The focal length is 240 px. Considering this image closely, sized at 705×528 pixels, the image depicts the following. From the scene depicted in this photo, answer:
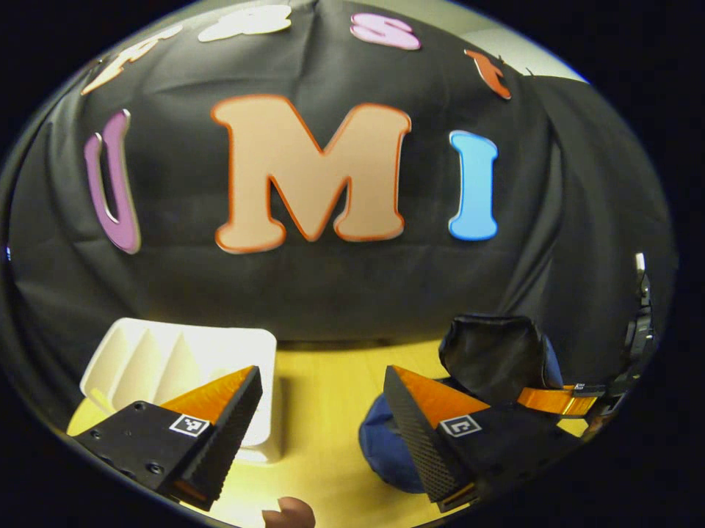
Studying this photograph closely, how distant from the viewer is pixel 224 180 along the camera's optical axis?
0.26 m

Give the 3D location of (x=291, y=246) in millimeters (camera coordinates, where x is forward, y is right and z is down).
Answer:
(330, -88, -30)

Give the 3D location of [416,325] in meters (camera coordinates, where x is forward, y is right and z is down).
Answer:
(0.490, 0.143, 0.152)

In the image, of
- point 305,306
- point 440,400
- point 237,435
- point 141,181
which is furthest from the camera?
point 305,306

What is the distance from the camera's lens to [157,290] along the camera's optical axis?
0.32 metres

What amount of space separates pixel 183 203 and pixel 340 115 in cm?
25.5

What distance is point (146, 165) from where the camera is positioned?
0.21 m

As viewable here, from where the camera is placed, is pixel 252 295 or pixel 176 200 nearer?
pixel 176 200

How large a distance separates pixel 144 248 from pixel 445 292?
1.881 feet

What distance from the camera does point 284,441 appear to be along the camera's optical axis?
0.26m

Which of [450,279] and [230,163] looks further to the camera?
[450,279]

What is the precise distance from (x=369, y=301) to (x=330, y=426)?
0.27 meters

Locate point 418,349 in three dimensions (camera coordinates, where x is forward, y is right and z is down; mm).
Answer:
(506, 161, 226)

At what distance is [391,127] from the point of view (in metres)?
0.28

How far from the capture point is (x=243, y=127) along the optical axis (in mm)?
224

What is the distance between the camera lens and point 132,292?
30.8cm

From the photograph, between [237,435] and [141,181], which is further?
[141,181]

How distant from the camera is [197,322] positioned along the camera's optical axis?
370 mm

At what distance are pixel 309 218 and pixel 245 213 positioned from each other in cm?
8.9

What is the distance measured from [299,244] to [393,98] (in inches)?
11.42

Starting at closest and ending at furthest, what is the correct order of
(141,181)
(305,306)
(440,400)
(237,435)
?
(237,435) → (440,400) → (141,181) → (305,306)

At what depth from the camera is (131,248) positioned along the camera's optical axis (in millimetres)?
264

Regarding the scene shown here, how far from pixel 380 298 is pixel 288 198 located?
257 mm
